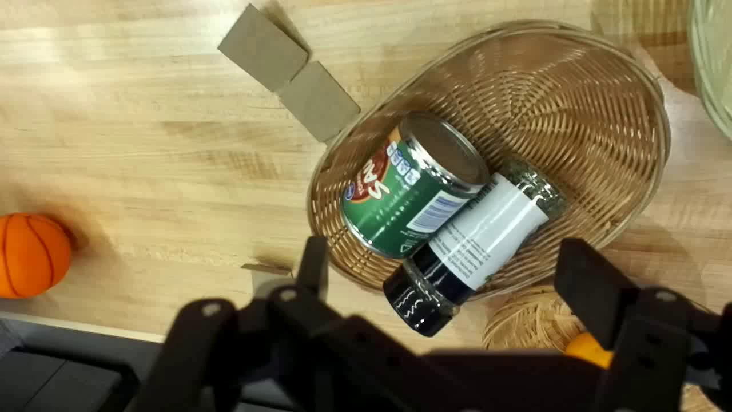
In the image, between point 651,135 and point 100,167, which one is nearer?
point 651,135

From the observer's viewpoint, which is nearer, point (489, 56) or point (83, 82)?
point (489, 56)

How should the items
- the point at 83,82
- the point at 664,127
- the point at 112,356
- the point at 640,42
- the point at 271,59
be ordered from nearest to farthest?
1. the point at 664,127
2. the point at 640,42
3. the point at 271,59
4. the point at 83,82
5. the point at 112,356

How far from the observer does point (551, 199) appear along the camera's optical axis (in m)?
0.251

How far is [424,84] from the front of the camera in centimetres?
25.5

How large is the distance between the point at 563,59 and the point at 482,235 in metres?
0.109

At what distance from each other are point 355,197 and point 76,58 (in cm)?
25.7

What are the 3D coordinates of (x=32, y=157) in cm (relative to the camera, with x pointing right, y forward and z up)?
(-32.4, 40.7, 4.8)

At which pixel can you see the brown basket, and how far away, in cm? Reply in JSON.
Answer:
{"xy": [577, 109], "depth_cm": 25.8}

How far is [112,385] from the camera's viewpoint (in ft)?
8.586

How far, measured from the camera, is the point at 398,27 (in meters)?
0.264

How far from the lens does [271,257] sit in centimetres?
40.8

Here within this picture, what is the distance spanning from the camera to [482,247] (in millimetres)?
258

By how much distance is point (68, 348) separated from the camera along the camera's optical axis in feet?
8.830

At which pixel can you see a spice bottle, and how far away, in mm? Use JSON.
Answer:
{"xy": [486, 232], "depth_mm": 258}

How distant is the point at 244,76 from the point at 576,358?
28.6cm

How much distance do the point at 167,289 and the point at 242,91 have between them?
0.905 ft

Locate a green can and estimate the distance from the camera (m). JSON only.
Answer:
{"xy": [400, 201], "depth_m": 0.249}

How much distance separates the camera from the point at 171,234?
0.424m

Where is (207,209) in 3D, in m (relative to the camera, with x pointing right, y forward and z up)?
(-0.148, 0.393, -0.003)
